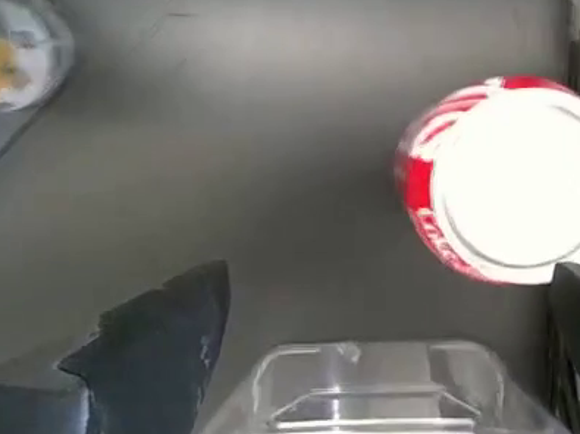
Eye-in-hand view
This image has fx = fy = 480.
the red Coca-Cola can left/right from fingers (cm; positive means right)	3.7
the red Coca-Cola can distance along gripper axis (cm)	3.3
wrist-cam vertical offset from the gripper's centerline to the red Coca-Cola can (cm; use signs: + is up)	1.5
